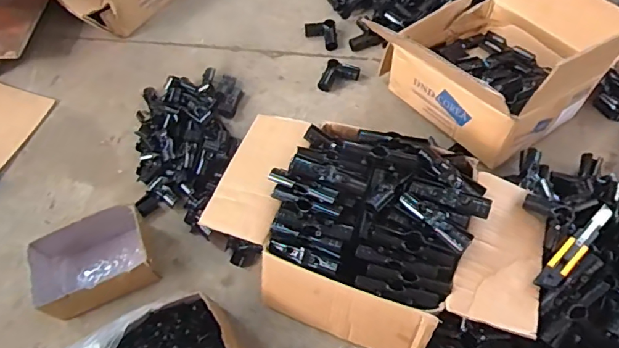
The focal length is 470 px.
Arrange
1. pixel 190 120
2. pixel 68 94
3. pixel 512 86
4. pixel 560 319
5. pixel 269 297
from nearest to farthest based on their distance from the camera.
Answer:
pixel 560 319 → pixel 269 297 → pixel 512 86 → pixel 190 120 → pixel 68 94

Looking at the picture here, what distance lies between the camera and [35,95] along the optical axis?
1.224m

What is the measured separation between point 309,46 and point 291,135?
0.420 m

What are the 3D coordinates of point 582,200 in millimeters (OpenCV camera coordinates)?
(476, 46, 820)

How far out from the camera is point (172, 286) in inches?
37.06

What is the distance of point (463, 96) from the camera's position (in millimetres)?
920

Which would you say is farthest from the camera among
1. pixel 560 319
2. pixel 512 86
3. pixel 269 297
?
pixel 512 86

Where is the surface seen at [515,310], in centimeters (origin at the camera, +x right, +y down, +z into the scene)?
(32.1, 21.3, 73.4)

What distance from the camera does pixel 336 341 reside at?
85.6 centimetres

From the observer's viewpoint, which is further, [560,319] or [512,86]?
[512,86]

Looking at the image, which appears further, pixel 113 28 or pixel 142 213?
pixel 113 28

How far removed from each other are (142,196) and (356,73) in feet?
1.872

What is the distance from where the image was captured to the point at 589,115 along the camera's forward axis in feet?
3.446

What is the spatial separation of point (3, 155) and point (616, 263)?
1.322 m

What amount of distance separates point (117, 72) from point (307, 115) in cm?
53.4

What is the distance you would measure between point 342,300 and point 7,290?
27.91 inches

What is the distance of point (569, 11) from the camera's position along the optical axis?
108.3 centimetres

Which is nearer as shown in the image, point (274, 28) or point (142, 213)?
point (142, 213)

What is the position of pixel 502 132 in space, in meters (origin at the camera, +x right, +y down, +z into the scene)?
(0.362, -0.077, 0.884)

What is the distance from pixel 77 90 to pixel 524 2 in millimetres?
1127

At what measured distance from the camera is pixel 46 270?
3.107ft

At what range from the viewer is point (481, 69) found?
1037 millimetres

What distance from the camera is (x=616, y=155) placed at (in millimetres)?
994
